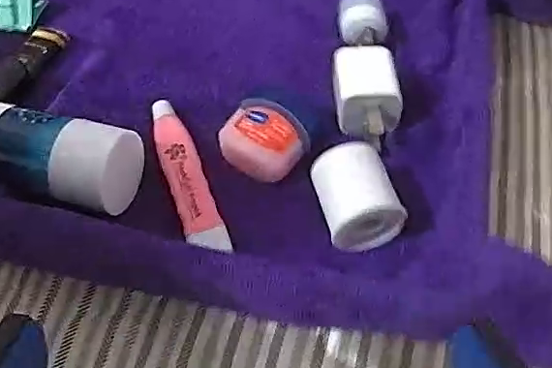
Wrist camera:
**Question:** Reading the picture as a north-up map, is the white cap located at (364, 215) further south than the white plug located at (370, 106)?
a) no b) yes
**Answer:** b

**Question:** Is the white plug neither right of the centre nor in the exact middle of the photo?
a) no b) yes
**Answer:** a

